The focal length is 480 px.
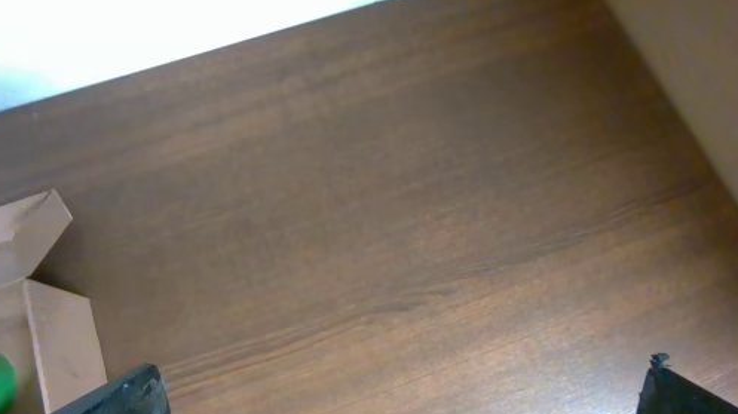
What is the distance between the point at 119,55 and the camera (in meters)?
0.635

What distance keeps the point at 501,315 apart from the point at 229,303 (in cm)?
30.4

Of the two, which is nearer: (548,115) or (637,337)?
(637,337)

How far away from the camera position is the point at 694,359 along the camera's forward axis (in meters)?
0.505

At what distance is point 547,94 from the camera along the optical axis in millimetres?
633

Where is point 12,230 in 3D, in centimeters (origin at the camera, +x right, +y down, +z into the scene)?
(-40.8, 2.8, 58.1)

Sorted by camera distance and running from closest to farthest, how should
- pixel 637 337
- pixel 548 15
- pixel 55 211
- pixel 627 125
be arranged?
pixel 637 337 < pixel 55 211 < pixel 627 125 < pixel 548 15

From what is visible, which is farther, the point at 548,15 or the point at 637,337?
the point at 548,15

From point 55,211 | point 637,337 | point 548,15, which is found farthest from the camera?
point 548,15

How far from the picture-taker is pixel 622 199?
576 millimetres

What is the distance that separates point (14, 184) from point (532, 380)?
65.1 centimetres

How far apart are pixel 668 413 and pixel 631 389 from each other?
50.3cm

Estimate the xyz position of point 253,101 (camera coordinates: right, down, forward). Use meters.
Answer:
(-0.149, -0.137, 0.643)

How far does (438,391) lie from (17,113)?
62.8cm

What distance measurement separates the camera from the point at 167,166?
613mm

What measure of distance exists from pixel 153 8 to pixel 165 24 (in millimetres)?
28

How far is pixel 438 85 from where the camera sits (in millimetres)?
643

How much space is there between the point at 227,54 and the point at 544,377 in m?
0.570

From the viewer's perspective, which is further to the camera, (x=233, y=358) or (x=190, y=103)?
(x=190, y=103)

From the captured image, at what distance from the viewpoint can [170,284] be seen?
22.03 inches

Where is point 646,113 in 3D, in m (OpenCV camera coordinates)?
(0.371, -0.125, 0.618)

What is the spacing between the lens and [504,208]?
577mm

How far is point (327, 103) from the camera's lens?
0.638 metres
